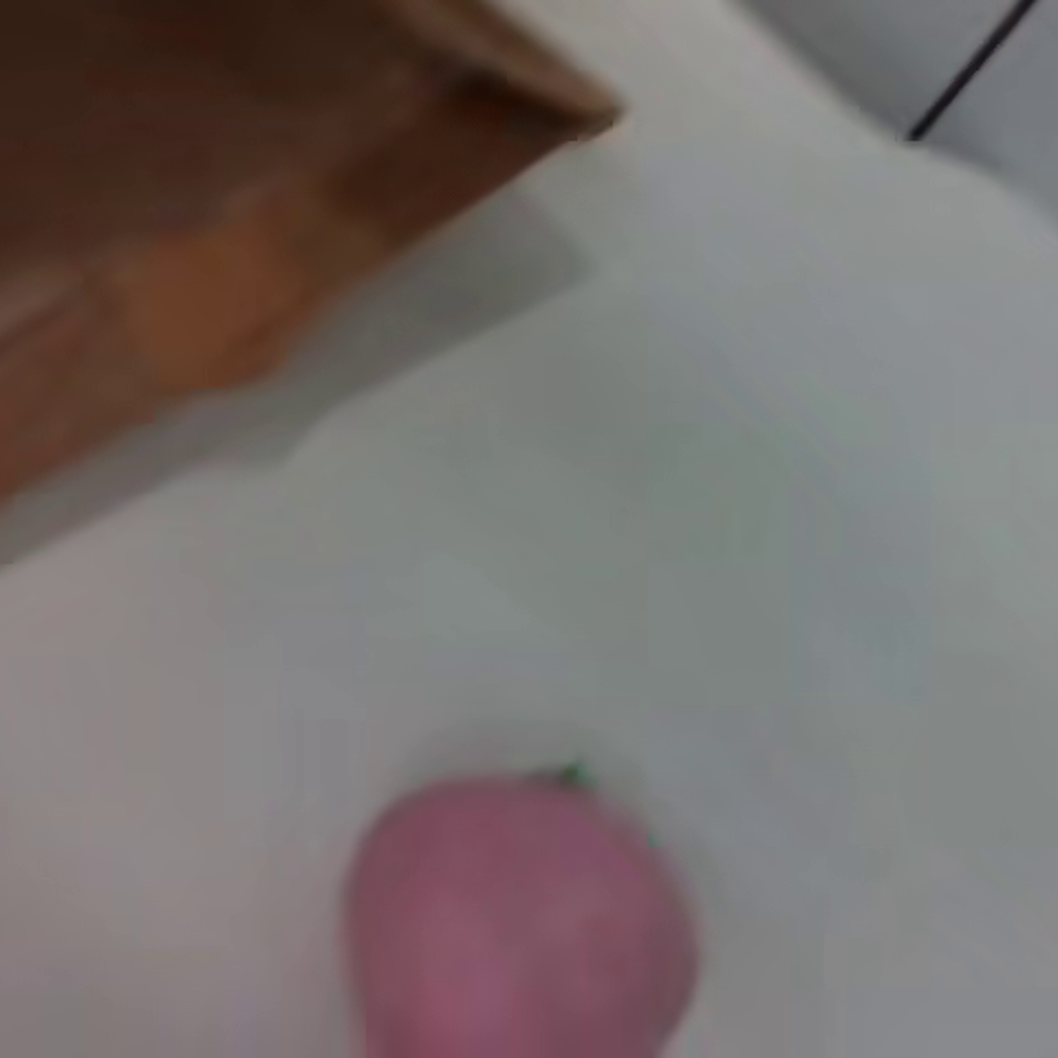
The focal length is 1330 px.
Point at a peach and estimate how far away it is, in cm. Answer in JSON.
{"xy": [519, 929], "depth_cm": 23.0}
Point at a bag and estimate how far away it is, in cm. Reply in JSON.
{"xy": [135, 245], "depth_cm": 29.8}
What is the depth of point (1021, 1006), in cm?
30.1
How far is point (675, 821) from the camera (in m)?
0.296
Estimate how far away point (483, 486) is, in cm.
31.6
